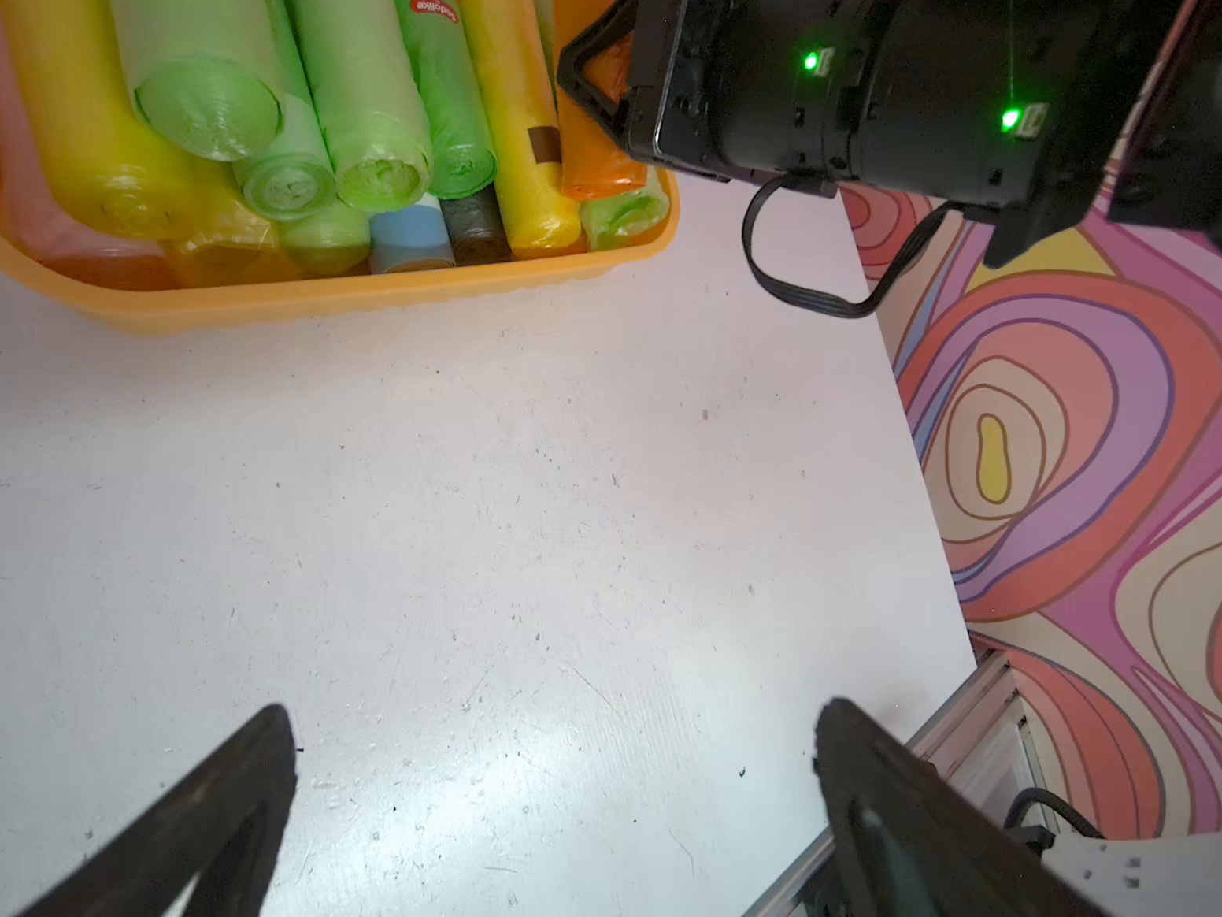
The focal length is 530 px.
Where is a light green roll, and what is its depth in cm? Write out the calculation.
Position in the image: (371, 114)
Edge pixels: (313, 98), (411, 72)
Size in the image = sqrt((411 - 313)^2 + (98 - 72)^2) = 101 px
Actual size ≈ 4.4 cm
Depth = focal length * actual size / size in the image = 530 * 4.4 / 101 = 23.1 cm
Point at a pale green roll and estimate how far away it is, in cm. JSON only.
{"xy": [287, 183], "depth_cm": 22.2}
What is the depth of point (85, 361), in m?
0.236
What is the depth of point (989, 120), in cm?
14.9
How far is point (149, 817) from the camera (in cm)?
6.9
